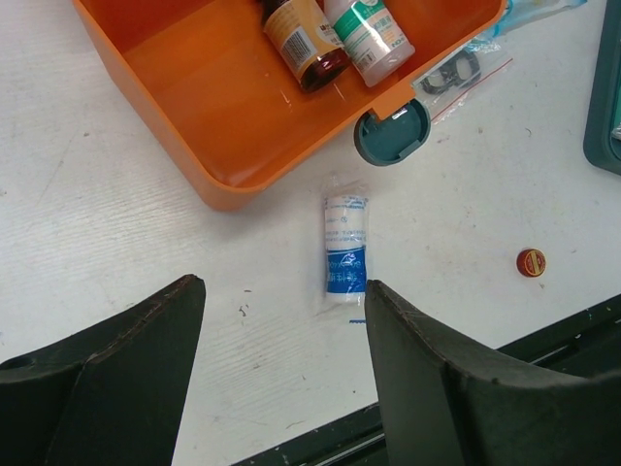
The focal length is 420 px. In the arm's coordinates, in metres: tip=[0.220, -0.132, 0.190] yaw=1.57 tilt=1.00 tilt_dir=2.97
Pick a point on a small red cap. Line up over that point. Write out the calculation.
Small red cap: at (531, 262)
Spot straight below the gripper: (232, 279)
Gap right in the image ≈ 0.271 m
Gap up in the image ≈ 0.016 m
Image right, in the arm's axes = (cos(yaw), sin(yaw)) = (cos(1.57), sin(1.57)) = (0.001, 1.000)
Image up, in the arm's axes = (-sin(yaw), cos(yaw)) = (-1.000, 0.001)
Move = gap right * image right + gap up * image up = 0.271 * (0.001, 1.000) + 0.016 * (-1.000, 0.001) = (-0.016, 0.271) m
Target = tip + move = (0.220, -0.132) + (-0.016, 0.271) = (0.204, 0.139) m
Distance to move = sqrt((-0.016)^2 + 0.271^2) = 0.271 m
Lined up before moving (within 0.02 m)? 0.271 >= 0.02, so no
